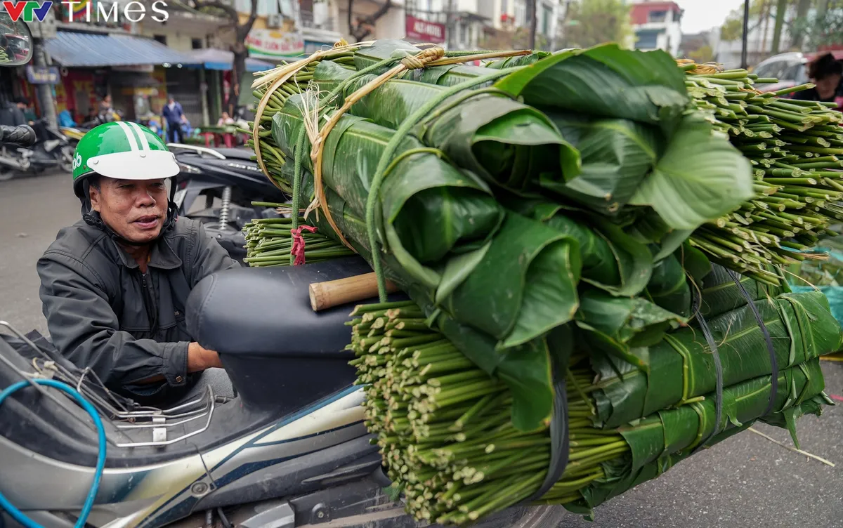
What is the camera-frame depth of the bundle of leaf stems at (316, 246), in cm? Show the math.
Edge pixels: (245, 257), (354, 252)
Real span across the line of sight ≈ 37.0 cm
Span in the image = √((354 − 245)² + (257 − 252)²) = 109 px
Focal length ≈ 610 px
Distance from the camera = focal length × real span / span in the image = 610 × 37.0 / 109 = 207.1 cm
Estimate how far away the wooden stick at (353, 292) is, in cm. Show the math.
Edge pixels: (309, 300), (394, 283)
Real span across the line of sight ≈ 21.4 cm
Span in the image = √((394 − 309)² + (300 − 283)²) = 87 px
Distance from the camera = focal length × real span / span in the image = 610 × 21.4 / 87 = 150.0 cm
